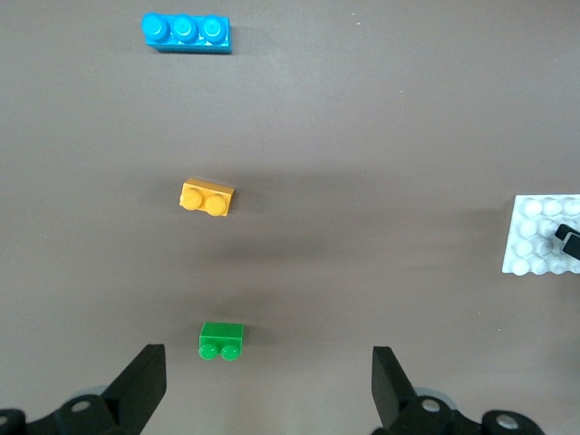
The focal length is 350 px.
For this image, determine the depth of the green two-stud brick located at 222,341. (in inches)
Approx. 20.4 in.
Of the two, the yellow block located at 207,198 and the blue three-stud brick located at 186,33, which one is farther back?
The yellow block.
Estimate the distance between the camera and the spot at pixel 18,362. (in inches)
Approx. 21.7 in.
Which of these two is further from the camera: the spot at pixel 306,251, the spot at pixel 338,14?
The spot at pixel 306,251.
